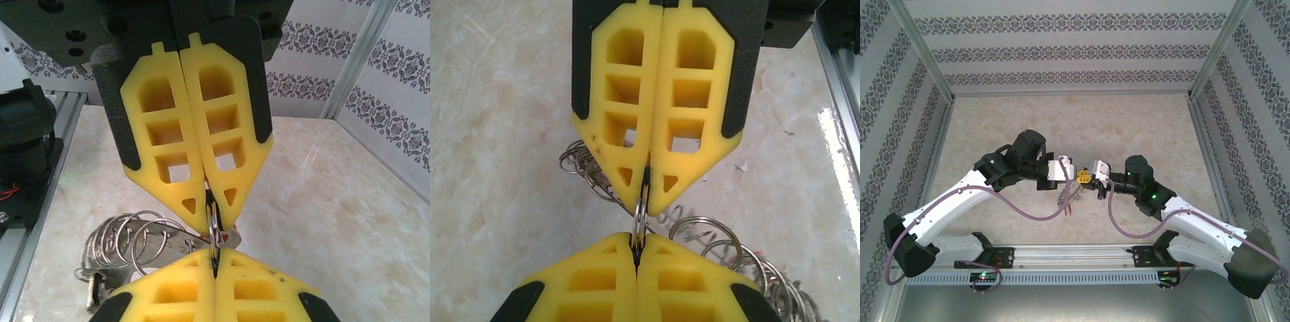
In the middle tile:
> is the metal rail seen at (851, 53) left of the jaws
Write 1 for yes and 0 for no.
0
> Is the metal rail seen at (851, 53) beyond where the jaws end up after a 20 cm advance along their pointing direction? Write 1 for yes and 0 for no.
1
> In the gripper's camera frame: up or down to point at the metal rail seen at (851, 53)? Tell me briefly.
Up, as the camera sees it.
